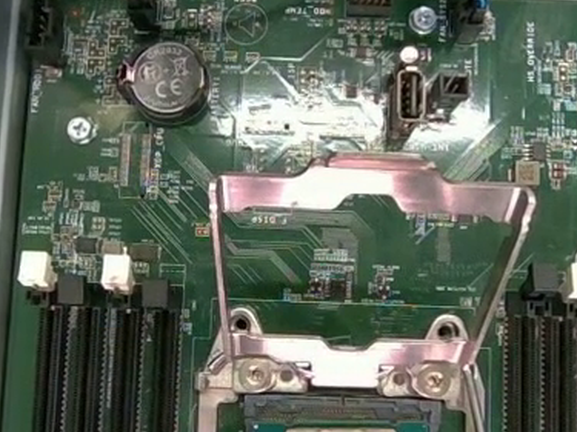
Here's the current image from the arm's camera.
[request] Okay, how far behind the cpu cover at (371,188) does pixel (291,351) sit in inches?
[reply] 1.7 in
[request] What depth would a depth sensor at the camera report for pixel (110,412) in inches?
[reply] 6.2 in
[request] What is the distance between the camera and pixel (111,177) in inches?
[reply] 6.7 in
